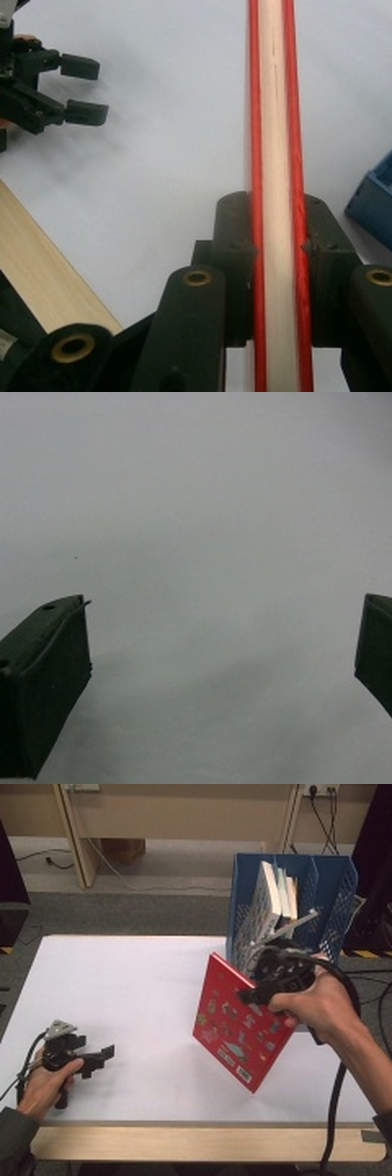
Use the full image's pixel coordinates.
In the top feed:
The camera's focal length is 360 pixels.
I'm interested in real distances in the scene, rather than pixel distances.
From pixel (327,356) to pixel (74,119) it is 32.2 cm.
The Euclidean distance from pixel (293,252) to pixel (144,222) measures 30.1 cm.
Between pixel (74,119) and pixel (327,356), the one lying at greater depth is pixel (74,119).
